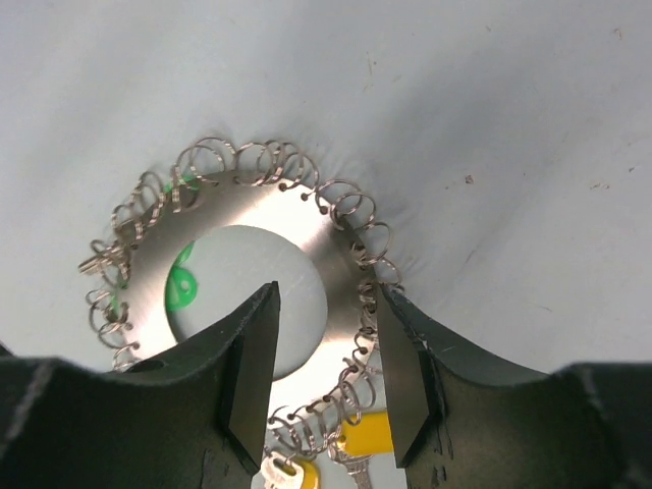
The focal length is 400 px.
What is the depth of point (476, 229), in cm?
18.9
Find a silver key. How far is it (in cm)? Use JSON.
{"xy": [357, 466], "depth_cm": 21.6}
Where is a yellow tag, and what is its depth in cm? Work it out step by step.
Location: (368, 438)
Opposite edges: (361, 418), (367, 455)
Span in pixels = sqrt((367 - 361)^2 + (455 - 418)^2) = 37 px
Actual span: about 2.0 cm
Depth = focal length * actual span / span in pixels = 400 * 2.0 / 37 = 21.6 cm
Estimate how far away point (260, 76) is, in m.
0.192
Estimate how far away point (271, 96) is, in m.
0.192
